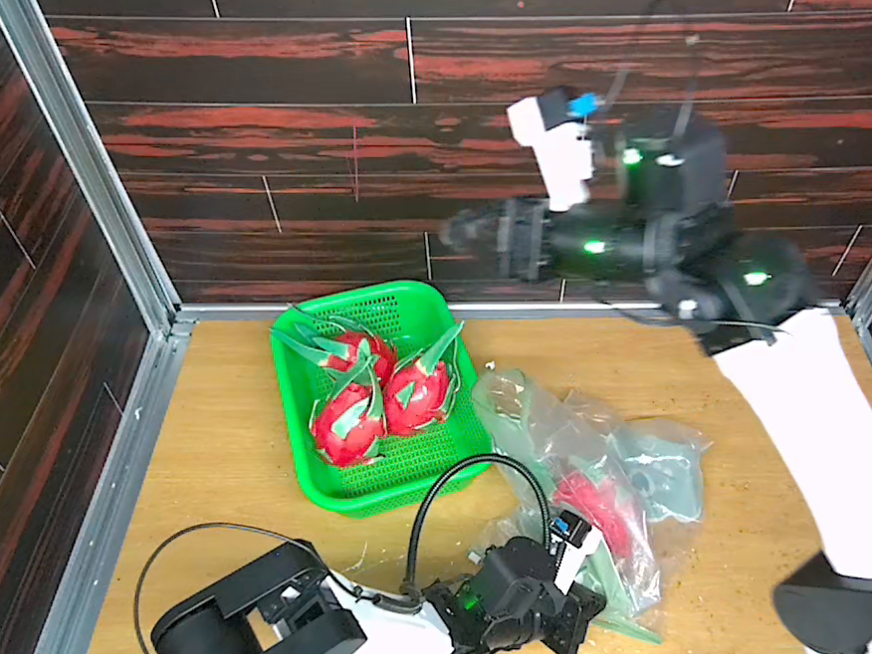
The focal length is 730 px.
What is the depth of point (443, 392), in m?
1.01
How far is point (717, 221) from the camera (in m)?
0.51
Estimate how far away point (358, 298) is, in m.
1.13
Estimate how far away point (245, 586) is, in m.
0.51
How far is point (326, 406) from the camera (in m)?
0.96
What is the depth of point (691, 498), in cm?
97.9
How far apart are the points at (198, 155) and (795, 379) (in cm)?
87.4
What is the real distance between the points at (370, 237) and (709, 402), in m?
0.58
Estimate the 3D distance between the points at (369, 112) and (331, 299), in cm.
29.2
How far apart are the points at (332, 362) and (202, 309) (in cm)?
36.0
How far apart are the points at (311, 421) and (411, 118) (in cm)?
42.6
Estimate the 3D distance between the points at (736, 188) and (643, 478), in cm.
44.6
